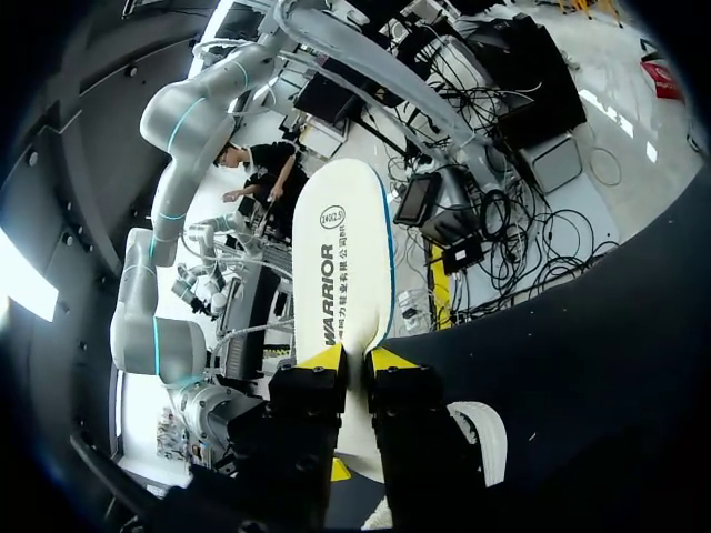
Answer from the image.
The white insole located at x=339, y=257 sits 12 cm from the camera.
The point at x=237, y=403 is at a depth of 20 cm.
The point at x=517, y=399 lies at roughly 14 cm from the camera.
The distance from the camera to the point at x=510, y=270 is 79 cm.
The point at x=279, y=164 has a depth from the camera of 183 cm.
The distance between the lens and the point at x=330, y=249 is 12 cm.
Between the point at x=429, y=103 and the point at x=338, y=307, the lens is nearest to the point at x=338, y=307.
